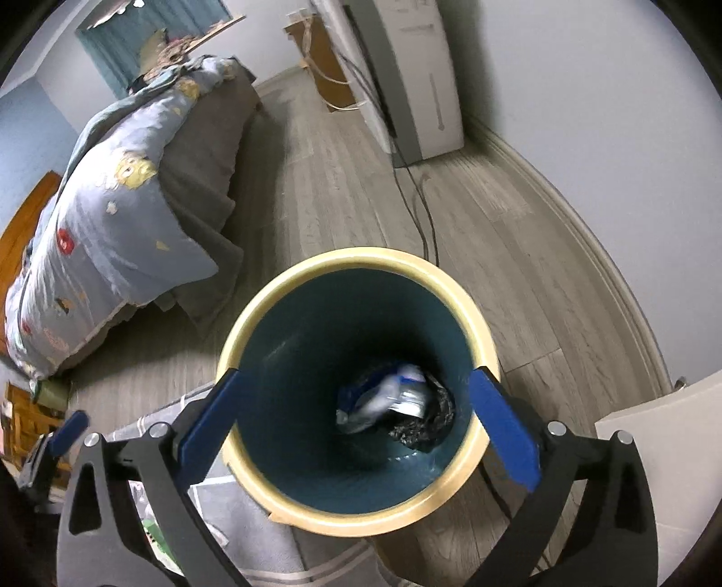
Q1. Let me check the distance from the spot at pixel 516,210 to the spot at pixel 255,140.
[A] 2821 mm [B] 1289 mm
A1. [B]

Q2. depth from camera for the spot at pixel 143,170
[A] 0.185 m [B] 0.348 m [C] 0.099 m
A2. [B]

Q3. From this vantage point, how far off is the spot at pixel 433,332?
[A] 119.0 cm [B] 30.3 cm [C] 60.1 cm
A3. [B]

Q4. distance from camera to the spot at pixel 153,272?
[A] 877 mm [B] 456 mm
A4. [B]

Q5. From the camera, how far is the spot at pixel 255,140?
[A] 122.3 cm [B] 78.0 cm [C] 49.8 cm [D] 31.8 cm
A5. [A]

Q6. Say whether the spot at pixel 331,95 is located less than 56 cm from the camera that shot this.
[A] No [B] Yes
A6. [A]

